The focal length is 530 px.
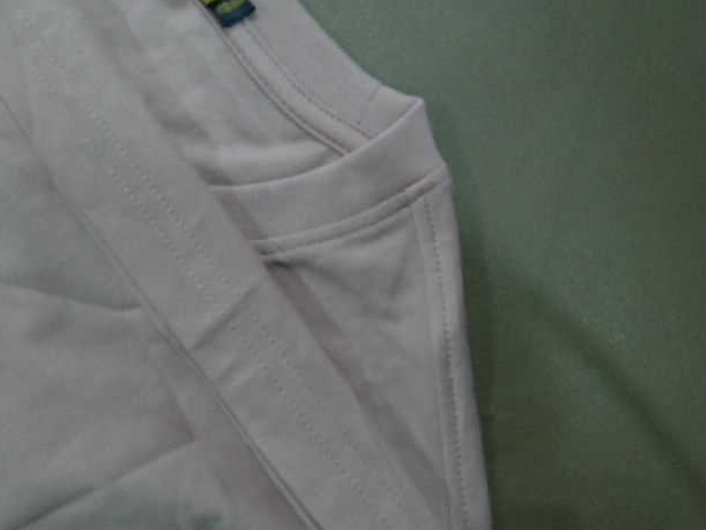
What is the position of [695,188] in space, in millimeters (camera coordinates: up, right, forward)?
(21, 96, 149)

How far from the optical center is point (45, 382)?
0.479ft

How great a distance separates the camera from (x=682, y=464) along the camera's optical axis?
0.145 m

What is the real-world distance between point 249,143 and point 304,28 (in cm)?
3.7

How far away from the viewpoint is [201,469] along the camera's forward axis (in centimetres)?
14.5

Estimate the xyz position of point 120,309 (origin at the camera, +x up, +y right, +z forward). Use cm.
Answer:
(-1.2, -6.4, 14.7)

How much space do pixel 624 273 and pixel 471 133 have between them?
0.190ft

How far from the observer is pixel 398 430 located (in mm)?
145

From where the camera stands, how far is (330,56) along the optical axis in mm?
153

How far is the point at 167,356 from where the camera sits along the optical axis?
14.6cm

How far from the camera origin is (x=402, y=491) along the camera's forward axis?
0.473ft

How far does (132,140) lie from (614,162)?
136mm

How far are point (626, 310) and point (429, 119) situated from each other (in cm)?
7.7

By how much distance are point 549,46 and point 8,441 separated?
188 millimetres

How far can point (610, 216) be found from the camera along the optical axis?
0.149 metres

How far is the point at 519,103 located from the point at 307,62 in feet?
0.203

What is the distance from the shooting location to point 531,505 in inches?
5.72

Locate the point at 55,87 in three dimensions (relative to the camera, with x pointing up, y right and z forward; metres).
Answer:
(0.050, -0.083, 0.148)
